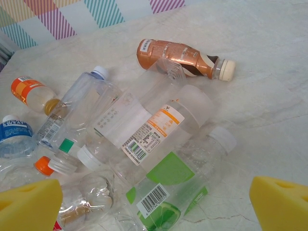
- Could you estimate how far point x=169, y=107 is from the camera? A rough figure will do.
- Around 25 cm.
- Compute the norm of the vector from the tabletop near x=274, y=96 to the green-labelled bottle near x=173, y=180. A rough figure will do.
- Around 19 cm.
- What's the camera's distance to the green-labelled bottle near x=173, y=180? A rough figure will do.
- Around 20 cm.
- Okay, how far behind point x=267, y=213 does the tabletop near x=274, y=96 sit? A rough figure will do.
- Around 19 cm.
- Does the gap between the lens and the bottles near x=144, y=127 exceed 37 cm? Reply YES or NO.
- NO.
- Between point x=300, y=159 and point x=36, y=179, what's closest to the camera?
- Point x=300, y=159.
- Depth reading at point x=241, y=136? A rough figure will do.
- Around 25 cm.
